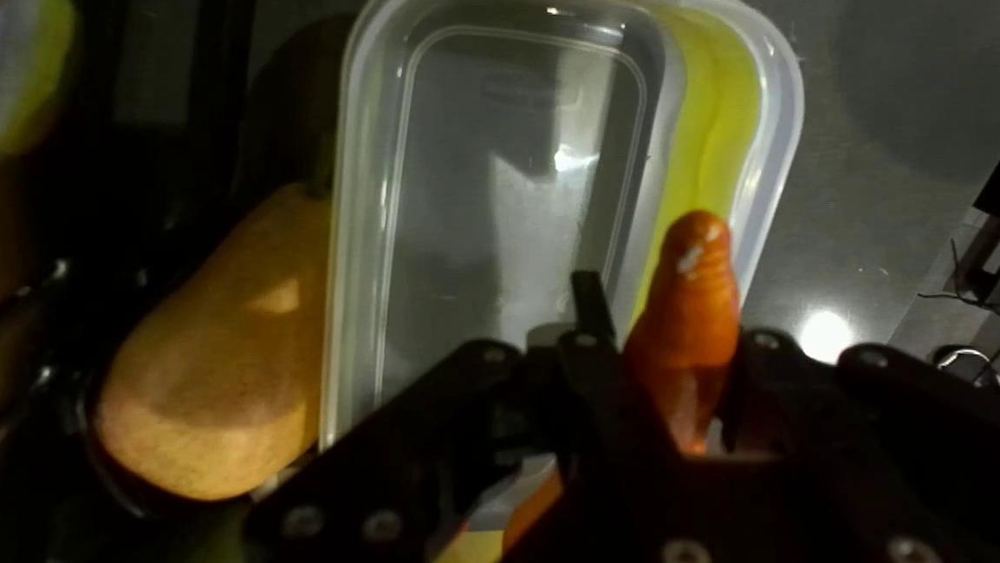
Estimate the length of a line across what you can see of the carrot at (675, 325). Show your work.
Actual span: about 2.0 cm
Endpoints: (641, 314), (736, 345)
Span in the image = sqrt((736 - 641)^2 + (345 - 314)^2) = 100 px
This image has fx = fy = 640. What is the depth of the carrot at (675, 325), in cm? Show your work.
Depth = focal length * actual span / span in the image = 640 * 2.0 / 100 = 12.8 cm
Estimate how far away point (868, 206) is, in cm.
26.4
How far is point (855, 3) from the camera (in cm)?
22.6
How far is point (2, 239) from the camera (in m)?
0.13
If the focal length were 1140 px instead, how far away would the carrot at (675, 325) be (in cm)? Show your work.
Depth = focal length * actual span / span in the image = 1140 * 2.0 / 100 = 22.8 cm
